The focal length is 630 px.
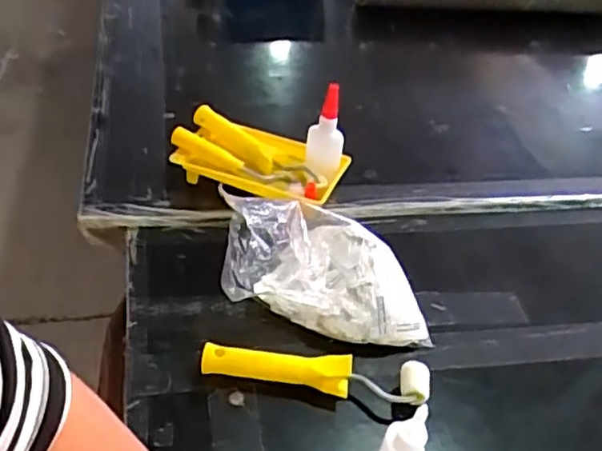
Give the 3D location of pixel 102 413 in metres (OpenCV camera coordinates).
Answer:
(-0.104, 0.099, 0.334)

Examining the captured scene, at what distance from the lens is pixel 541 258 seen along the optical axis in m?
0.759

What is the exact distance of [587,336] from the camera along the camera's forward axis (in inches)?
26.03

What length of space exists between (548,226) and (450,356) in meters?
0.273

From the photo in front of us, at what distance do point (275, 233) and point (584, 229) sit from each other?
1.485ft

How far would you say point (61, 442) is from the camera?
0.988 ft

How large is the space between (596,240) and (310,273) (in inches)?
16.09

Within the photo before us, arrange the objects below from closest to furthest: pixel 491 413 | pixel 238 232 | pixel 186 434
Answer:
pixel 186 434
pixel 491 413
pixel 238 232

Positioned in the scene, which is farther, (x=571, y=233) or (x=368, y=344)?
(x=571, y=233)

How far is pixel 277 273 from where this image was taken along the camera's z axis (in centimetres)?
65.5

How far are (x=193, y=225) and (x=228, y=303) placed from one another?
0.123 meters

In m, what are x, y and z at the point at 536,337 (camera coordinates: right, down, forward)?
(0.244, 0.116, 0.657)

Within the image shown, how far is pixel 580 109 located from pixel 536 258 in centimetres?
42.8

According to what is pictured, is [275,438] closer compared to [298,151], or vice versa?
[275,438]

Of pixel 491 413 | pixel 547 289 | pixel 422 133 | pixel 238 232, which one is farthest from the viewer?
pixel 422 133

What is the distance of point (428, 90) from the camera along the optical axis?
41.82 inches

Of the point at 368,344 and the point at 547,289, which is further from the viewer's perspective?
the point at 547,289

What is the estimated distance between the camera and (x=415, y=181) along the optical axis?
84.6 centimetres

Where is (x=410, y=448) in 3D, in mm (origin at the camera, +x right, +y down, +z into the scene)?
(77, 158, 449)

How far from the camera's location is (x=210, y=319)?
631 mm

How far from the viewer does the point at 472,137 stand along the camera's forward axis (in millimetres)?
956

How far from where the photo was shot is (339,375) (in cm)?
55.9

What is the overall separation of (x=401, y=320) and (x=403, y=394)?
0.257 feet
